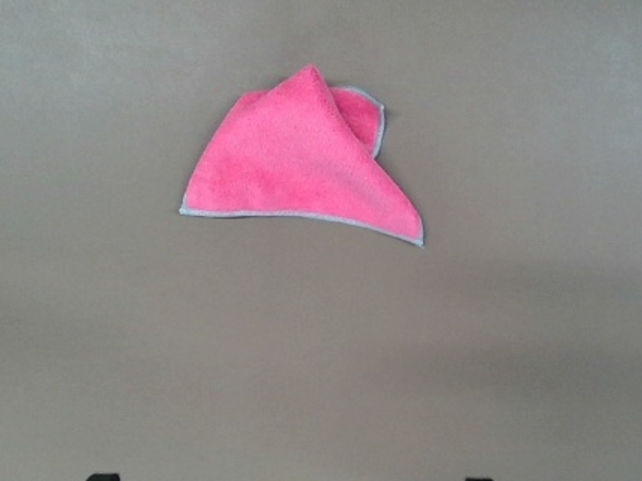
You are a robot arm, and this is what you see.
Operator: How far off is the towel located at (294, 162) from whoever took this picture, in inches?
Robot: 20.6
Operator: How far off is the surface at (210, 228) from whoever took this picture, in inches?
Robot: 21.9
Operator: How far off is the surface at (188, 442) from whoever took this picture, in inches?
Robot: 23.7
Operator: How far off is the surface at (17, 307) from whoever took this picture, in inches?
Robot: 22.7
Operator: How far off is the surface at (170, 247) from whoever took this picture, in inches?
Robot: 22.1
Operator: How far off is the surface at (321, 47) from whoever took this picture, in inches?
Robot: 20.5
